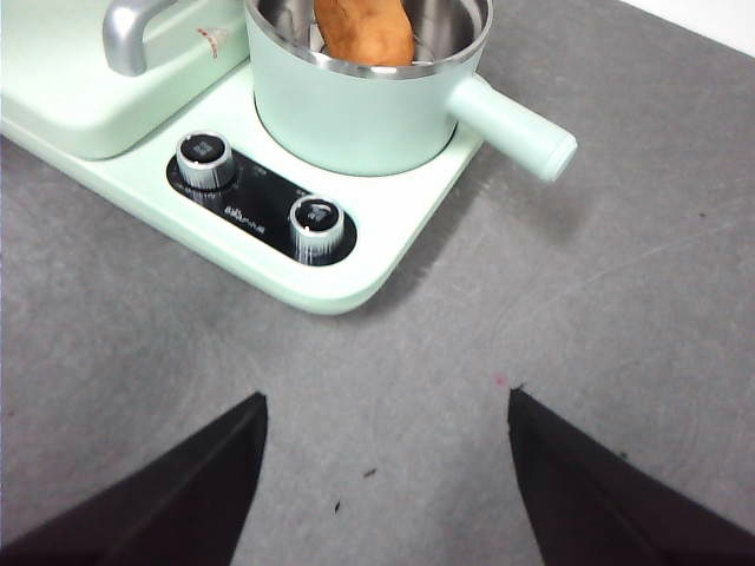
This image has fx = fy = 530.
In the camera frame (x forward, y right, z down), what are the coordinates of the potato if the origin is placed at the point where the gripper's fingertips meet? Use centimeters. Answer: (20.7, -1.2, -18.3)
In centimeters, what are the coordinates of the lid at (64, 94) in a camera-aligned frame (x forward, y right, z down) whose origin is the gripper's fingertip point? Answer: (20.4, -19.9, -14.4)
